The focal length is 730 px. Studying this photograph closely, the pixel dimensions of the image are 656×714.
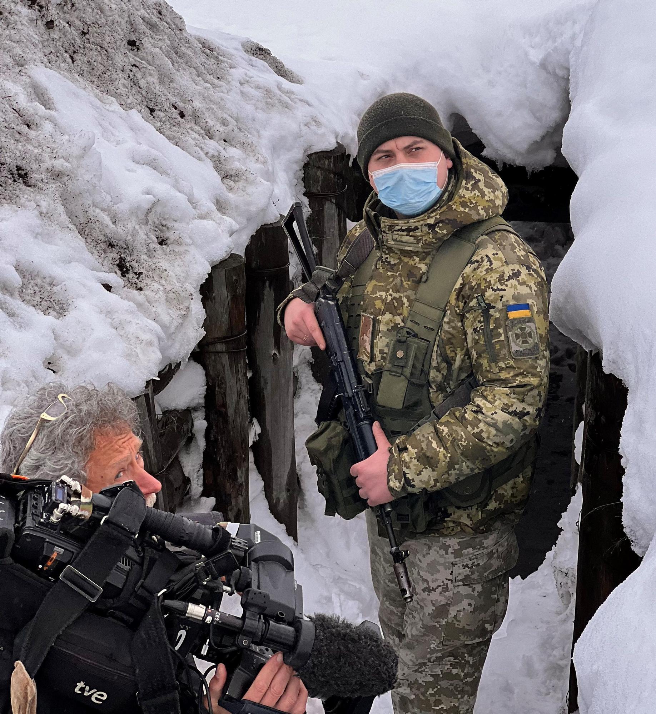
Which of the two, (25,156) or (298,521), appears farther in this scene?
(298,521)

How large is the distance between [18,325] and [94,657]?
132 cm

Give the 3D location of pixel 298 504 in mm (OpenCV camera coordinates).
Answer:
(-182, 925, 4582)

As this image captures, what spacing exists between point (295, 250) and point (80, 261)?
0.83 m

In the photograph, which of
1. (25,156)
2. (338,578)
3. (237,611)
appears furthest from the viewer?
(338,578)

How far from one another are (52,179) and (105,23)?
4.42ft

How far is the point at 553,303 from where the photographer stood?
8.39ft

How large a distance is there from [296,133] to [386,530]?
2.64 m

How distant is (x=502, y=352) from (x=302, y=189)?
2492 mm

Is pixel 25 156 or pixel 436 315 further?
pixel 25 156

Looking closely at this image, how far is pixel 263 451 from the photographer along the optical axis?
403cm

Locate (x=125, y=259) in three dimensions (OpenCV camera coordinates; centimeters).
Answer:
(-82, -39, 295)

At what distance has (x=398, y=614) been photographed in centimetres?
276

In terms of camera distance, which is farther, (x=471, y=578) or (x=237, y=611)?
(x=237, y=611)

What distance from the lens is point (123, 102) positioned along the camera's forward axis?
3592 millimetres

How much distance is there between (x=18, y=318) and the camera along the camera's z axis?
7.98 feet

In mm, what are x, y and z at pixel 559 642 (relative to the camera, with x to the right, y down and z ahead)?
(1160, 1431, 3672)

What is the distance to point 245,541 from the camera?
69.8 inches

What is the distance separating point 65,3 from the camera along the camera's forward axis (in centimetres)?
353

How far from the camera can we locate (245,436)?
3.64 metres

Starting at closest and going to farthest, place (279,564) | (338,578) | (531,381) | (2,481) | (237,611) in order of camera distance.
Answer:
(2,481) < (279,564) < (531,381) < (237,611) < (338,578)

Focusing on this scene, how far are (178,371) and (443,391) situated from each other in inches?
51.0

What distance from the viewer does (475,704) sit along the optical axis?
3102 mm
